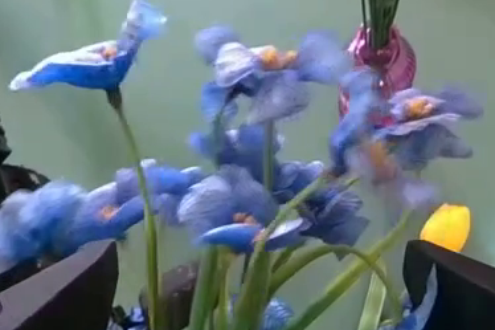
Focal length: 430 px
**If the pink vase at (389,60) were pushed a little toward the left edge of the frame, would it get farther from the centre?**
no

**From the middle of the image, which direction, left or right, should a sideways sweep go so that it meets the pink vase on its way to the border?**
right

